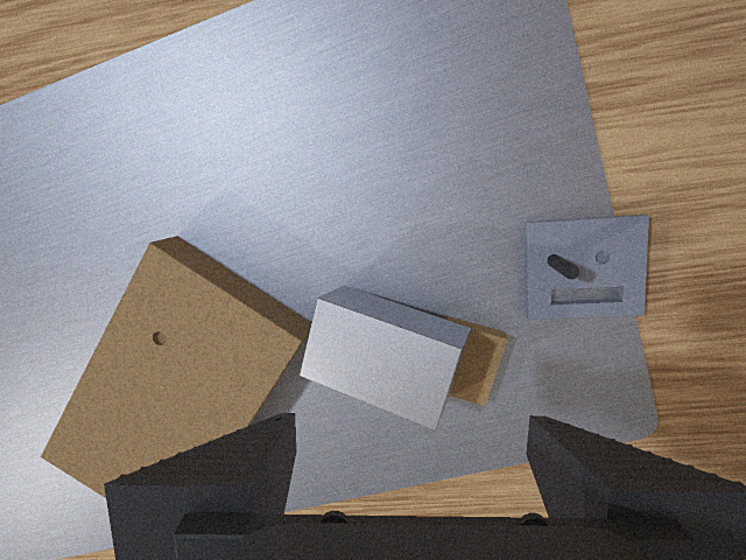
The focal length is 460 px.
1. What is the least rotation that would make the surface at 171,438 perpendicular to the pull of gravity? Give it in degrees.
0°
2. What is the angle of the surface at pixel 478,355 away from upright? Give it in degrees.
90°
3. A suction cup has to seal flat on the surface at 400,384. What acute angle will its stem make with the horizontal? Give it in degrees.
78°
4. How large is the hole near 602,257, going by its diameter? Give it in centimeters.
1 cm
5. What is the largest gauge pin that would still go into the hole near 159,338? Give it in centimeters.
1 cm
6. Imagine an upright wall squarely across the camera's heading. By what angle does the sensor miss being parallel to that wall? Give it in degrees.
76°
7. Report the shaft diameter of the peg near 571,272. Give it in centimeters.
1 cm
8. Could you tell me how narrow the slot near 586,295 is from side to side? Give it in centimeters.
1 cm
